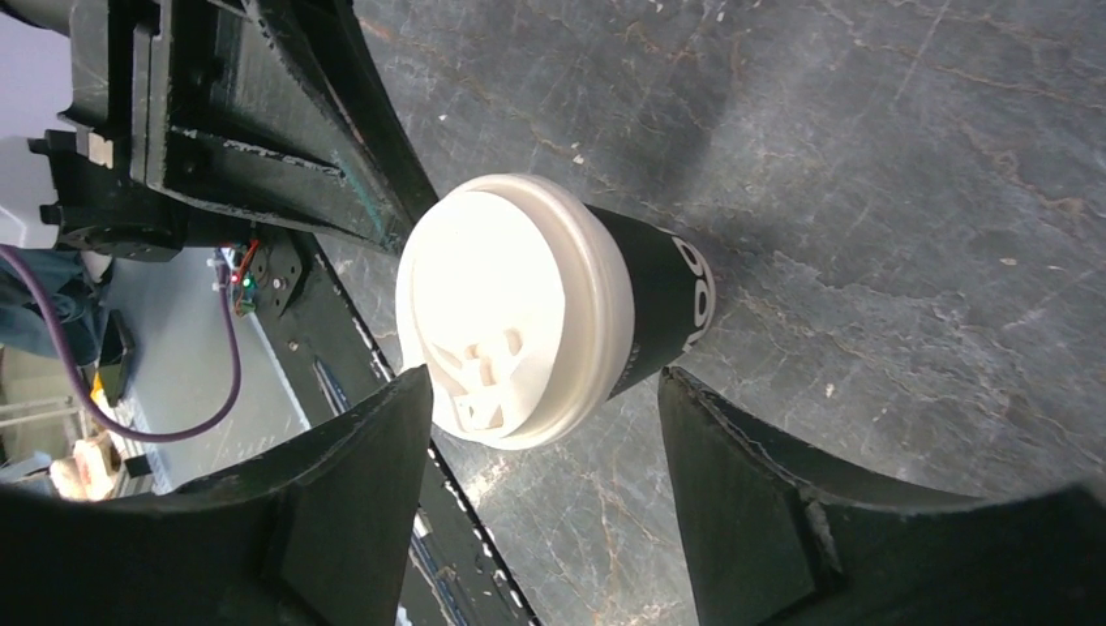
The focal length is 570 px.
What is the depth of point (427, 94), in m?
0.360
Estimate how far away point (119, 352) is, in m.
0.767
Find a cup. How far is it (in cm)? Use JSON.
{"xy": [554, 294], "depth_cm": 15.5}
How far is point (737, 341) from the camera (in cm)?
25.1
